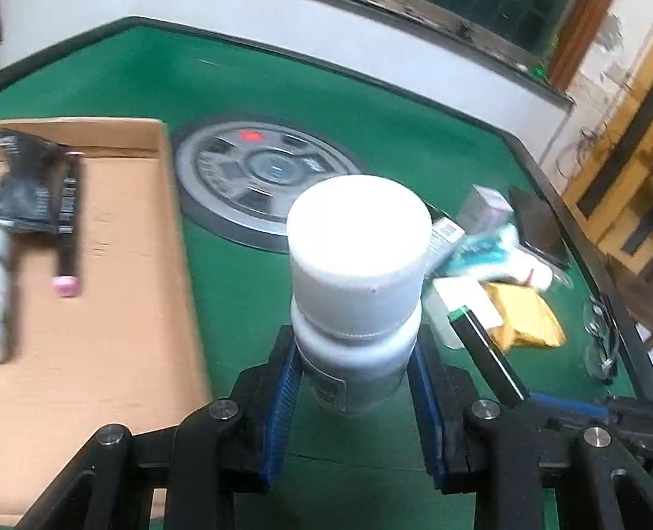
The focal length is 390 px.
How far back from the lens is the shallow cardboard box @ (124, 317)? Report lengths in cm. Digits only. 20.1
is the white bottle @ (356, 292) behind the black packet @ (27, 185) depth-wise No
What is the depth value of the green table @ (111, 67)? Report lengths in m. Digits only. 0.422
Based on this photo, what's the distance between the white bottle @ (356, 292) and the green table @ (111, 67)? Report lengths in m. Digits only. 0.541
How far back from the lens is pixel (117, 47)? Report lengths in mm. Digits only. 477
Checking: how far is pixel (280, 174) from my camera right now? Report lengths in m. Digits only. 0.352
